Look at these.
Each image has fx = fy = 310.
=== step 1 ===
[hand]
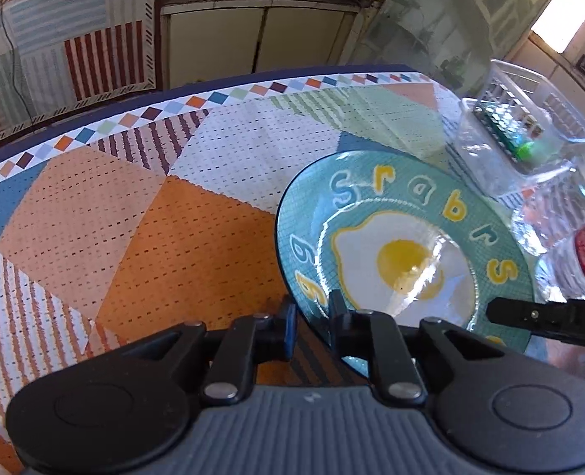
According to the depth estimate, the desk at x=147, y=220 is 20.5 cm from the camera.
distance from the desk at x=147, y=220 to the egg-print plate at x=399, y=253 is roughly 17.9 cm
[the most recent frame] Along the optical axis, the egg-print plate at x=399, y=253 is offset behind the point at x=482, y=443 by 17.1 cm.
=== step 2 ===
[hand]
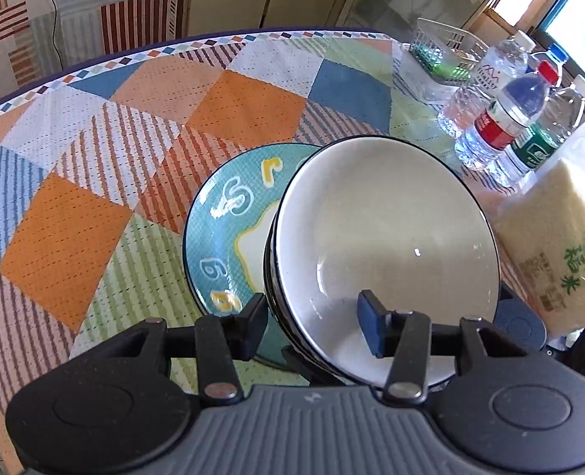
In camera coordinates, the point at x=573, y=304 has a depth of 25.4 cm.
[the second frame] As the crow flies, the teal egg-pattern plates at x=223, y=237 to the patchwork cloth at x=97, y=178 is 16.0 cm.
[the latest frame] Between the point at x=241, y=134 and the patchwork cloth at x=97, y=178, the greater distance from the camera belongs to the point at x=241, y=134.
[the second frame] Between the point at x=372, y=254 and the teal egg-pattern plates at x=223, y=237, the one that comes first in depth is the point at x=372, y=254.
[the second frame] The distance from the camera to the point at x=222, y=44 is 41.1 cm.
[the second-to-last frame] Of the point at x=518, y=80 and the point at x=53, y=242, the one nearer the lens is the point at x=53, y=242.
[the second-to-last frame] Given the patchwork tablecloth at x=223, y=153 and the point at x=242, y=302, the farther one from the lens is the patchwork tablecloth at x=223, y=153.
